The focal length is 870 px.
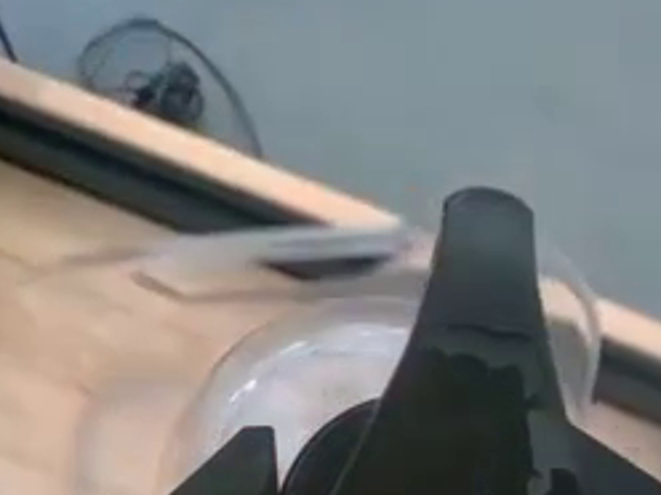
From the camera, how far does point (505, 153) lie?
4.339 feet

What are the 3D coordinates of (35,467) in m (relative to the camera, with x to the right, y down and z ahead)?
(-0.107, 0.080, 0.305)

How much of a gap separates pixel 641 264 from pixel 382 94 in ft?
1.519

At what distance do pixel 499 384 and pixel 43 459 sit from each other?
264 mm

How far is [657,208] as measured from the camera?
1.315 metres

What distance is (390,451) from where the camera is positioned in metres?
0.080

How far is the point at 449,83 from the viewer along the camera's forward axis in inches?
53.28

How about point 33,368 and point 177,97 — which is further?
point 177,97

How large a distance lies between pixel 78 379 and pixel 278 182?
108mm

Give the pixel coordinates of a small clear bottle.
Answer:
(441, 469)

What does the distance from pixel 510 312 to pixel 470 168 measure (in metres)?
1.246

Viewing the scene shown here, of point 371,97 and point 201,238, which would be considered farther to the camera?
point 371,97

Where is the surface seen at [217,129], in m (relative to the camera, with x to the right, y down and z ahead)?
(-0.168, -0.173, 1.290)

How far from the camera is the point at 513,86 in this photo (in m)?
1.361

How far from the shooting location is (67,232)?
1.101ft

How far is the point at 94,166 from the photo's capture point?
33.1 cm

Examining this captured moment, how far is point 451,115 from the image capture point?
133.5 cm

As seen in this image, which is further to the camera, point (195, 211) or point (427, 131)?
point (427, 131)
